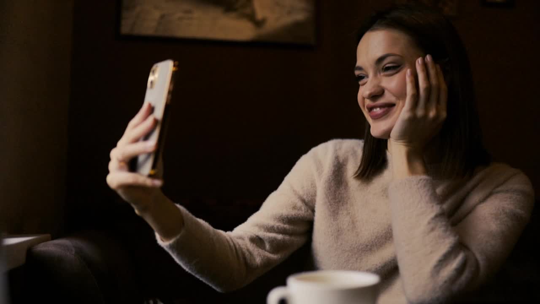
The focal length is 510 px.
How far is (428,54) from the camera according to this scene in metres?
1.23

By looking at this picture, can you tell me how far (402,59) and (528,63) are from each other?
5.25 feet

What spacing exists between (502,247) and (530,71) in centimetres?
171

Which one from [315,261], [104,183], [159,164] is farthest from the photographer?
[104,183]

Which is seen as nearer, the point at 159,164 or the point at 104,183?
the point at 159,164

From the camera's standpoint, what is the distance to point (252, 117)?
231 cm

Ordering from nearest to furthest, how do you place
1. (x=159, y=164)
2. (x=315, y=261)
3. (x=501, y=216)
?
(x=159, y=164)
(x=501, y=216)
(x=315, y=261)

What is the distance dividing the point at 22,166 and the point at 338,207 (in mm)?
959

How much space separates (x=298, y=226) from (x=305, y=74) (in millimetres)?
1172

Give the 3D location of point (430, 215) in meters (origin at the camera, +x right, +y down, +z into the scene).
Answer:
(0.31, 0.12, 1.00)

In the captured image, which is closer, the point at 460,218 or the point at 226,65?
the point at 460,218

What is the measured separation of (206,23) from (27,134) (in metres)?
0.98

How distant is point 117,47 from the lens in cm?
220

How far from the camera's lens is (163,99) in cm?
75

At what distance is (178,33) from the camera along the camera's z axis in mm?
2227

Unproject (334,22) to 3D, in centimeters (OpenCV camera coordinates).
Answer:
(30, -60, 238)

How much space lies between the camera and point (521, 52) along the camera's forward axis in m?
2.48

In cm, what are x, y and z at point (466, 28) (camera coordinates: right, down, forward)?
(94, -59, 243)

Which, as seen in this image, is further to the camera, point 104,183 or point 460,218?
point 104,183

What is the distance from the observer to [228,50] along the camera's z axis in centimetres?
228

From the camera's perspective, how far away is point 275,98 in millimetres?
2330

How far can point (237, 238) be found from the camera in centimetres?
117

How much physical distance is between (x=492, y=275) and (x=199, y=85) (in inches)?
60.6
